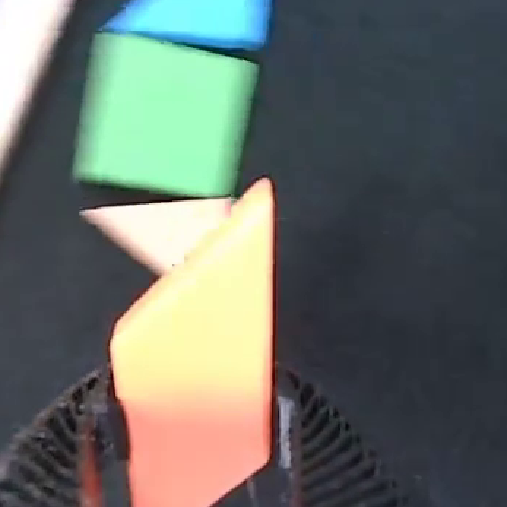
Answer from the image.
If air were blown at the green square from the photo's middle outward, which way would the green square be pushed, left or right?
left
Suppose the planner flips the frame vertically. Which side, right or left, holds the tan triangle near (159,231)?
left
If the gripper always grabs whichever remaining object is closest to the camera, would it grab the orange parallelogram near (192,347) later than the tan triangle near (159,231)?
no
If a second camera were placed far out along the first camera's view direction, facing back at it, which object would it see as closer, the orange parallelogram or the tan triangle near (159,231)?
the tan triangle
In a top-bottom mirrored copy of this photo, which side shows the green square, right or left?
left
